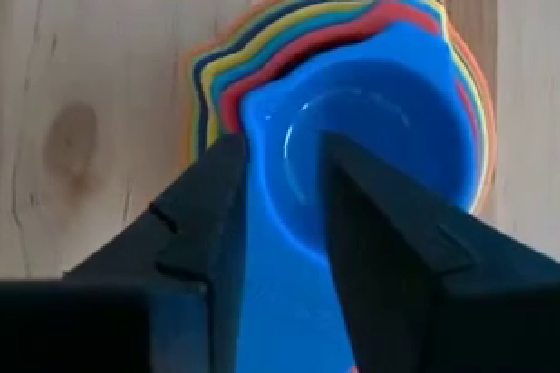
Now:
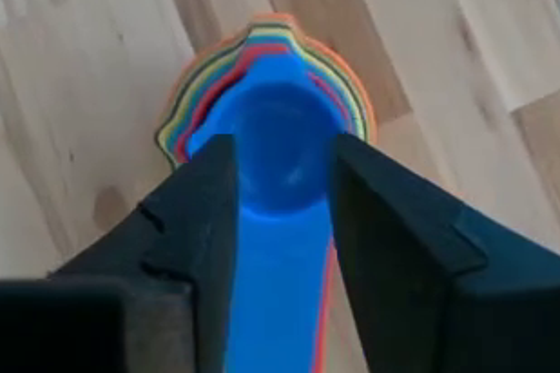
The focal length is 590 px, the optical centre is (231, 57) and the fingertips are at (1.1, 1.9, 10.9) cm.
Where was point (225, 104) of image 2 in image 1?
[322, 66]
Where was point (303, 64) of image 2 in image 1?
[450, 57]
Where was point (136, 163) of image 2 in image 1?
[133, 88]
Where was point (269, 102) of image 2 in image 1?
[384, 88]
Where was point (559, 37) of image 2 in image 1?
out of view
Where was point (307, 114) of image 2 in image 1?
[424, 128]
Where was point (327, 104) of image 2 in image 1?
[460, 126]
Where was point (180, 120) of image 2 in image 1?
[245, 59]
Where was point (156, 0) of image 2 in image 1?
out of view
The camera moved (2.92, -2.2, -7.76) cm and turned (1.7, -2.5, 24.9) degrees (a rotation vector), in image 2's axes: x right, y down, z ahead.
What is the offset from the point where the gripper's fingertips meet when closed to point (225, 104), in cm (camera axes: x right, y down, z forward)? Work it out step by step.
In image 1: (322, 66)
Lens distortion: small
With the camera's turn undone = (322, 66) rotated by (-1.7, 2.5, -24.9) degrees = (347, 38)
Shift in x = 347 - 225 = 122 px
Pixels from centre = 347 - 231 = 116 px
Depth = (focal length * move right - pixels from centre * move ahead) / shift = (590 * 2.92 - 116 * (-7.76)) / 122 = (1722.8 - (-900.16)) / 122 = 2622.96 / 122 = 21.5 cm
Right of the camera = (x - centre x) * depth / focal length = (225 - 231) * 21.5 / 590 = -0.2 cm
Down from the camera = (y - centre y) * depth / focal length = (104 - 57) * 21.5 / 590 = 1.7 cm
From the fingertips = (right, down, depth) - fingertips = (-0.2, 1.7, 21.5) - (1.1, 1.9, 10.9) = (-1.3, -0.2, 10.6) cm
Between the fingers? no
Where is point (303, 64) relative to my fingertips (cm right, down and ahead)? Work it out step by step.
In image 1: (450, 57)
Lens distortion: small
With the camera's turn undone = (450, 57) rotated by (-1.7, 2.5, -24.9) degrees = (462, -25)
Shift in x = 462 - 303 = 159 px
Pixels from centre = 462 - 231 = 231 px
Depth = (focal length * move right - pixels from centre * move ahead) / shift = (590 * 2.92 - 231 * (-7.76)) / 159 = (1722.8 - (-1792.56)) / 159 = 3515.36 / 159 = 22.1 cm
Right of the camera = (x - centre x) * depth / focal length = (303 - 231) * 22.1 / 590 = 2.7 cm
Down from the camera = (y - centre y) * depth / focal length = (64 - 57) * 22.1 / 590 = 0.3 cm
From the fingertips = (right, down, depth) - fingertips = (2.7, 0.3, 22.1) - (1.1, 1.9, 10.9) = (1.6, -1.6, 11.2) cm
Between the fingers? no
